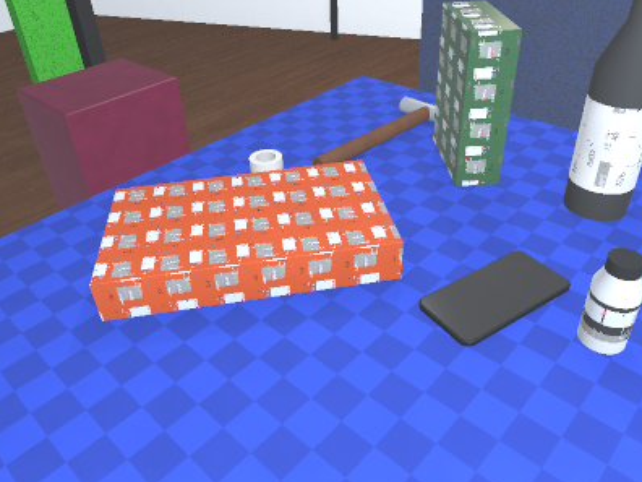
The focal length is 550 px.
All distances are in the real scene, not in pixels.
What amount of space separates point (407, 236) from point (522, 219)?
0.497 feet

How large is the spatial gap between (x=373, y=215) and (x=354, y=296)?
0.099 meters

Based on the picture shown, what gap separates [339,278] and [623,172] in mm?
361

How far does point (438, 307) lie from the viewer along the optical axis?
1.889ft

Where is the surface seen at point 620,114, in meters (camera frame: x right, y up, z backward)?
(0.334, 0.142, -0.616)

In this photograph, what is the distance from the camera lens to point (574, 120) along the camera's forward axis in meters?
1.131

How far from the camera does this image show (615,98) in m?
0.610

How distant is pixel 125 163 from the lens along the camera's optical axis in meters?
1.786

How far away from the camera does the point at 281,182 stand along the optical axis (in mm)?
708

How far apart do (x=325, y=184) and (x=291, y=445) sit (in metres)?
0.337

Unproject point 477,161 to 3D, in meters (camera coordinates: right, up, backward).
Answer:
(0.215, 0.110, -0.757)

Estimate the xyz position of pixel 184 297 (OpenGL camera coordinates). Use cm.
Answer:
(-14.6, -6.0, -59.0)

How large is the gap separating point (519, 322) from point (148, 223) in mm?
423

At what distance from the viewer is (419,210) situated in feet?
2.414

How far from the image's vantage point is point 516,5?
1.097 metres

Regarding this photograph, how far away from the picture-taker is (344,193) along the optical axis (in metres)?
0.679

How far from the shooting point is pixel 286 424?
1.580 feet
